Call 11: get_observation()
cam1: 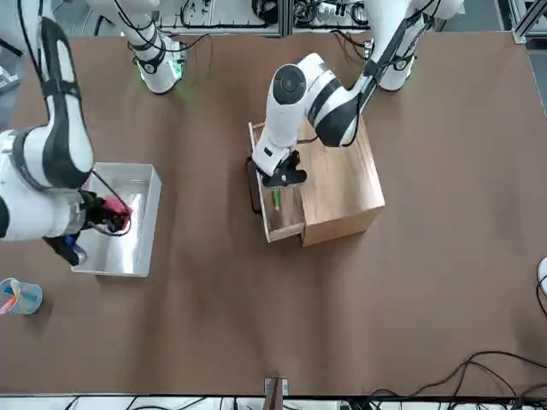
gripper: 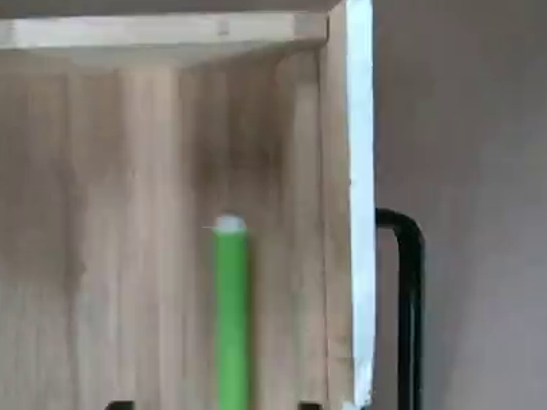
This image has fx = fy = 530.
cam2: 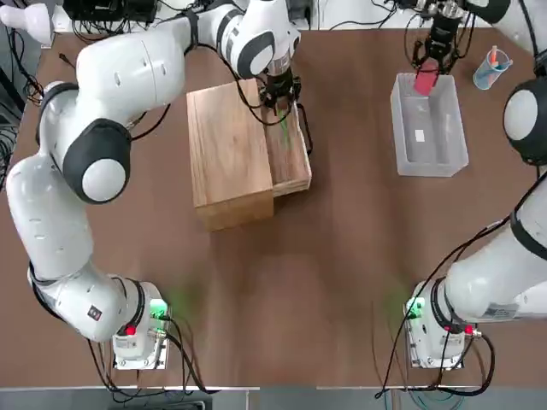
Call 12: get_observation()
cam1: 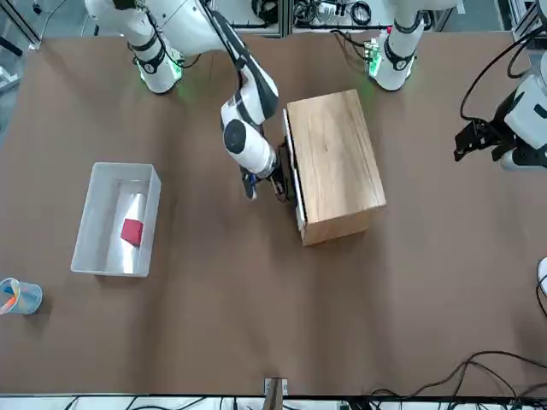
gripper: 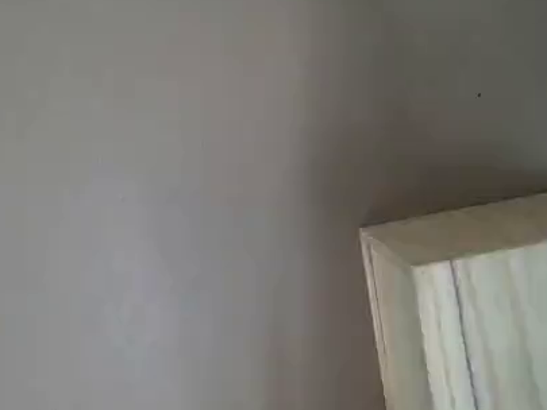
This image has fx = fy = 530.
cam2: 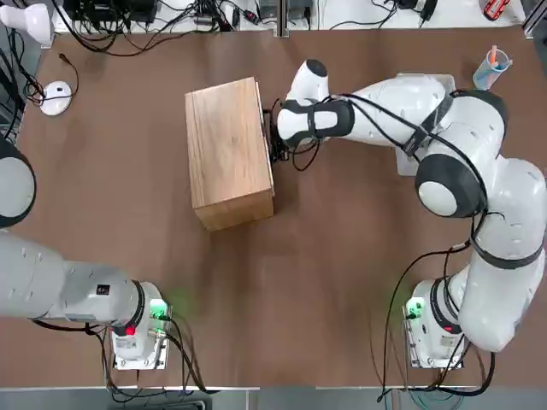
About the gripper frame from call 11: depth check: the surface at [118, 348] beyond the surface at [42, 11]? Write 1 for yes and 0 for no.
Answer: 0
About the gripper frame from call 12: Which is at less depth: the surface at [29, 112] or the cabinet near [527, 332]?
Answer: The cabinet near [527, 332].
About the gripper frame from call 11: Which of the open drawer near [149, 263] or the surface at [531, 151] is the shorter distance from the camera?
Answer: The open drawer near [149, 263].
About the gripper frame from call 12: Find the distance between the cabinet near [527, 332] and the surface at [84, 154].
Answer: 17.8 inches.
